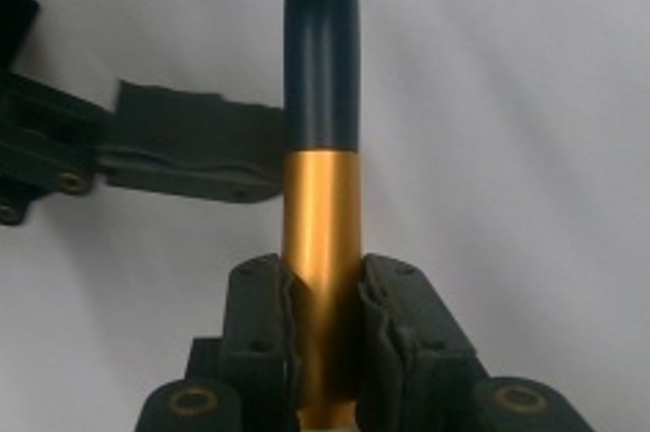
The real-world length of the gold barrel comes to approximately forty-two millimetres.
